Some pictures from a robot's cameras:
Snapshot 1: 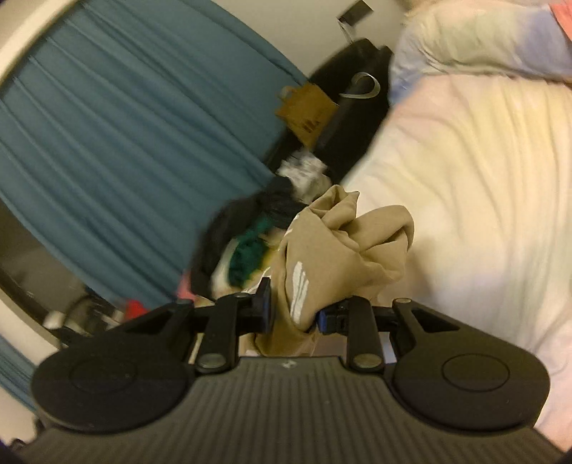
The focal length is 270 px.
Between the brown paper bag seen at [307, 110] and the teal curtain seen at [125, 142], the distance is 89.4 centimeters.
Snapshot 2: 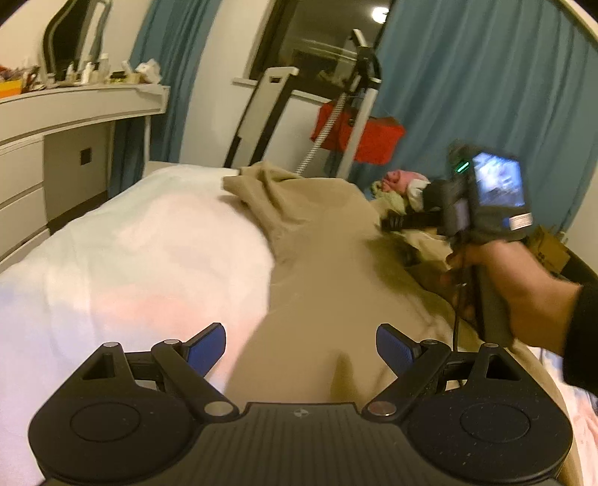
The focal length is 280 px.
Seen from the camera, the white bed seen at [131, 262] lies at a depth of 22.7 centimeters.
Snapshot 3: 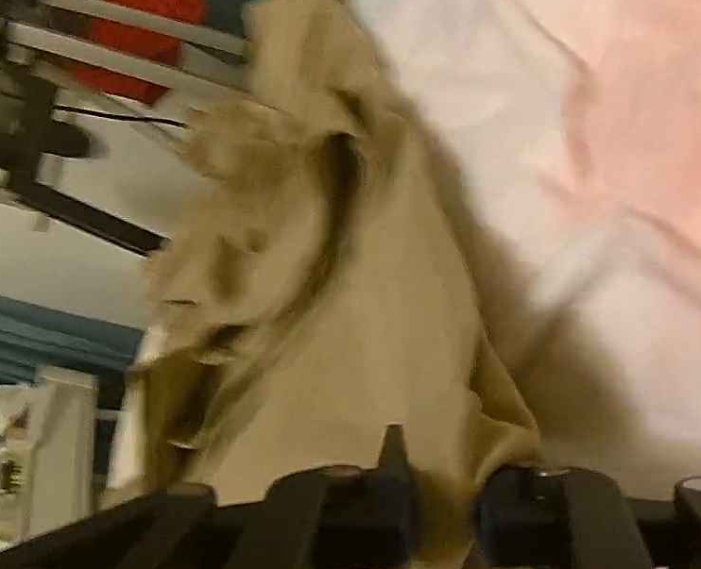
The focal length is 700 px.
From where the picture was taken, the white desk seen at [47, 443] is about 158.0 centimeters away.
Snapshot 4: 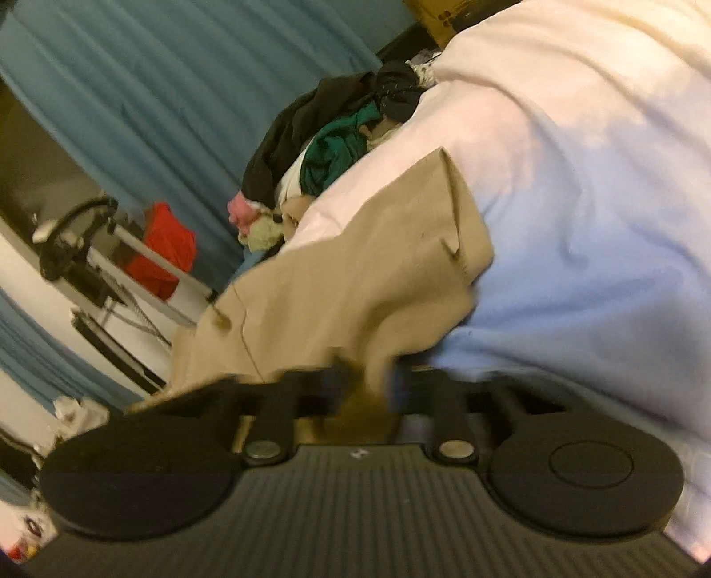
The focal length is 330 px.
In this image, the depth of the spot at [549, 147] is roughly 12.3 centimeters.
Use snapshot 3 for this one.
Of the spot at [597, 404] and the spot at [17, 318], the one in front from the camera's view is the spot at [597, 404].
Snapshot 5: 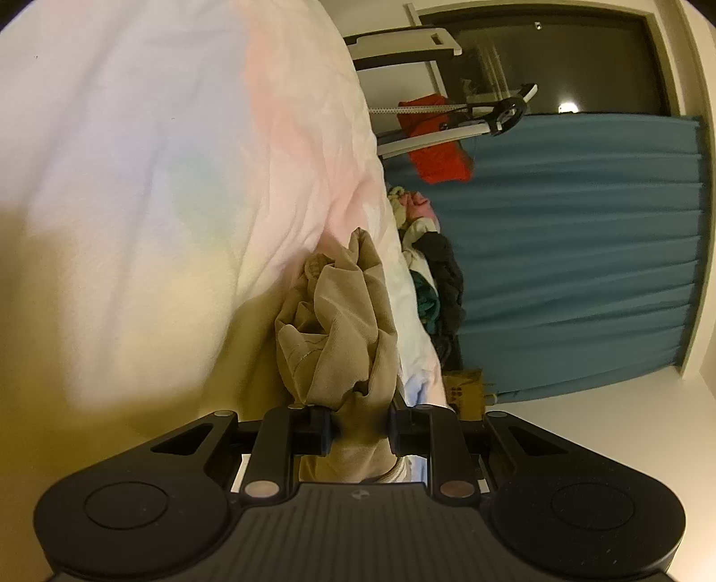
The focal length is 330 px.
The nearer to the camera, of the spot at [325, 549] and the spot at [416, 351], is the spot at [325, 549].
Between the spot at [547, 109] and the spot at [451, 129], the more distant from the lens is the spot at [547, 109].
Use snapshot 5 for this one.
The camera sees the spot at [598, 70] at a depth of 110.7 centimeters.
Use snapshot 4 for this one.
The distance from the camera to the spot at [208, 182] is 108.9 centimeters.
